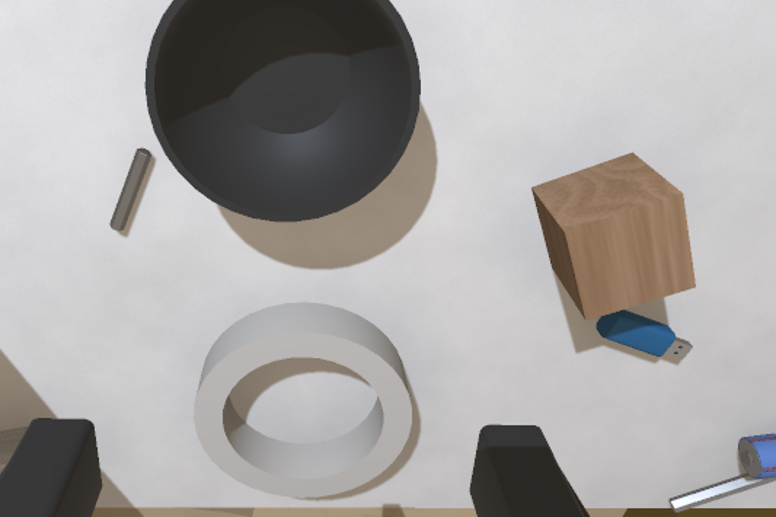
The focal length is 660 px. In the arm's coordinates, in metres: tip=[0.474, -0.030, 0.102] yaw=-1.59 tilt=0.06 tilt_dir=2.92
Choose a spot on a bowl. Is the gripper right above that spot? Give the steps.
Bowl: at (283, 98)
Where the gripper would land: (302, 85)
Offset right in the image ≈ -0.007 m
Offset up in the image ≈ -0.005 m
Image right, in the arm's axes = (cos(yaw), sin(yaw)) = (cos(-1.59), sin(-1.59)) = (-0.019, -1.000)
Image up, in the arm's axes = (-sin(yaw), cos(yaw)) = (1.000, -0.019)
Move = offset right × image right + offset up × image up = -0.007 × (-0.019, -1.000) + (-0.005) × (1.000, -0.019) = (-0.005, 0.007) m
Goal = tip + move = (0.474, -0.030) + (-0.005, 0.007) = (0.469, -0.023) m
Distance to move = √((-0.005)² + 0.007²) = 0.009 m
Lined up (within 0.02 m)? 0.009 < 0.02, so yes
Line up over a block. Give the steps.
Block: at (616, 235)
Where the gripper would land: (302, 85)
Offset right in the image ≈ 0.118 m
Offset up in the image ≈ -0.042 m
Image right, in the arm's axes = (cos(yaw), sin(yaw)) = (cos(-1.59), sin(-1.59)) = (-0.019, -1.000)
Image up, in the arm's axes = (-sin(yaw), cos(yaw)) = (1.000, -0.019)
Move = offset right × image right + offset up × image up = 0.118 × (-0.019, -1.000) + (-0.042) × (1.000, -0.019) = (-0.044, -0.117) m
Goal = tip + move = (0.474, -0.030) + (-0.044, -0.117) = (0.430, -0.147) m
Distance to move = √((-0.044)² + (-0.117)²) = 0.125 m
Lined up already (within 0.02 m)? 0.125 ≥ 0.02, so no
